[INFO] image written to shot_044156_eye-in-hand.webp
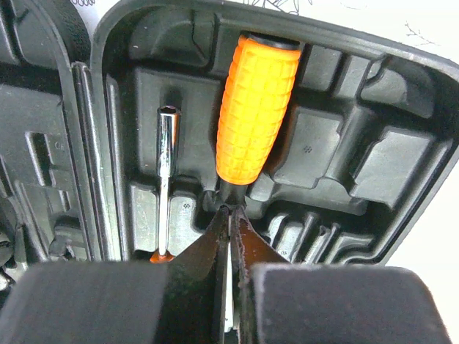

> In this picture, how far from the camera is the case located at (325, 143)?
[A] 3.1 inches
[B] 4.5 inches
B
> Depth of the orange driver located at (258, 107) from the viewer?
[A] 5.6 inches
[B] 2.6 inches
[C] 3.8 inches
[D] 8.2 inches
C
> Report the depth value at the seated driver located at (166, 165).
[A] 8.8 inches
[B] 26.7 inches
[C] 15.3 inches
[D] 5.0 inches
D
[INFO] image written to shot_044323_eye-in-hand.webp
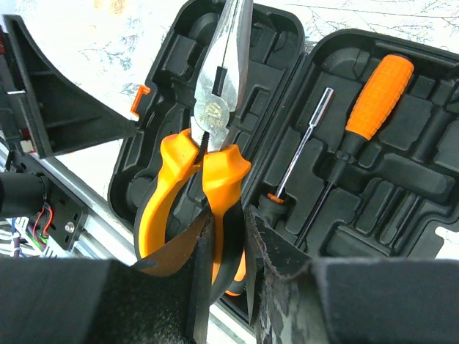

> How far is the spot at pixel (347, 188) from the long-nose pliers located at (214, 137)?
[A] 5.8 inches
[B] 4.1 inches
A
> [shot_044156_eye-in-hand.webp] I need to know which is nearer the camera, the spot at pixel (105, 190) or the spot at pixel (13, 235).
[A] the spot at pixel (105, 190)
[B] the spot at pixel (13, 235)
A
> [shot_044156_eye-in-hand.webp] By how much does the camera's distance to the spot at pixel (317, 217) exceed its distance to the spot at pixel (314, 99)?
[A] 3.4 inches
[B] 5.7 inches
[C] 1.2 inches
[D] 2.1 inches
C
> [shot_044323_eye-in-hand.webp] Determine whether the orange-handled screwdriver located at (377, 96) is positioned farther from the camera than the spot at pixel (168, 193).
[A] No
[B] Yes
B
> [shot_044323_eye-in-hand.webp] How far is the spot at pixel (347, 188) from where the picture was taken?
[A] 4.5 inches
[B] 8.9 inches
B
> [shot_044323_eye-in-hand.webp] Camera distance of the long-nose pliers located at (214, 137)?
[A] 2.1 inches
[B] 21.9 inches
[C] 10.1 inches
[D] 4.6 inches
D
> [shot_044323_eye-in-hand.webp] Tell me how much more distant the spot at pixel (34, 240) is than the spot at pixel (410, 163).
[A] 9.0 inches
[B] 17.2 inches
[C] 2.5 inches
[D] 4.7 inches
A
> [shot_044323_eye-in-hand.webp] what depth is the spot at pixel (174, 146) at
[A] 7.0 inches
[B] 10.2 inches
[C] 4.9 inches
C
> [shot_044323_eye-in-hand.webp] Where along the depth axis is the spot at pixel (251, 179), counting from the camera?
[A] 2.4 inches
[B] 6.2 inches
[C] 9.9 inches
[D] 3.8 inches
C
